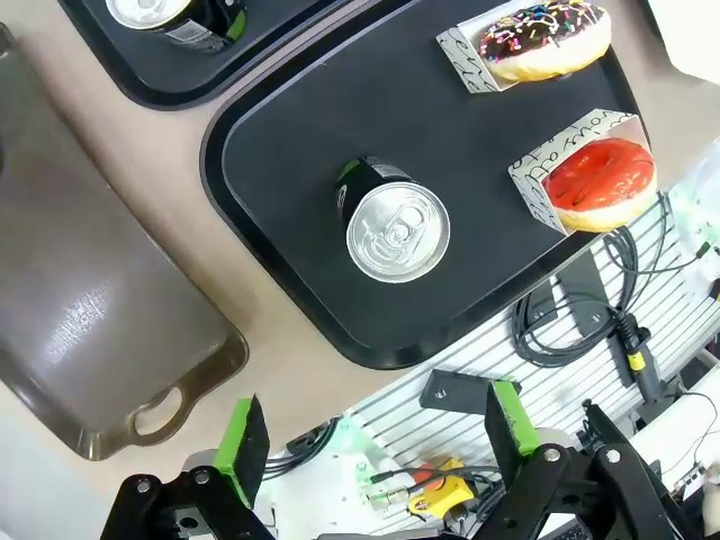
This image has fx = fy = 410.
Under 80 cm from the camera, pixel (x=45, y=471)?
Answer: Yes
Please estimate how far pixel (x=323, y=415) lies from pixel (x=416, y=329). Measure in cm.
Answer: Roughly 13.0 cm in a straight line.
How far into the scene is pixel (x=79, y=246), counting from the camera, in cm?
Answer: 29.3 cm.
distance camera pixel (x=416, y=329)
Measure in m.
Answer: The depth is 0.353 m.
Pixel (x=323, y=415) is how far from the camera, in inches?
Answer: I'd say 15.2 in.
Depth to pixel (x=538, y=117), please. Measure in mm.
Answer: I'd estimate 289 mm.
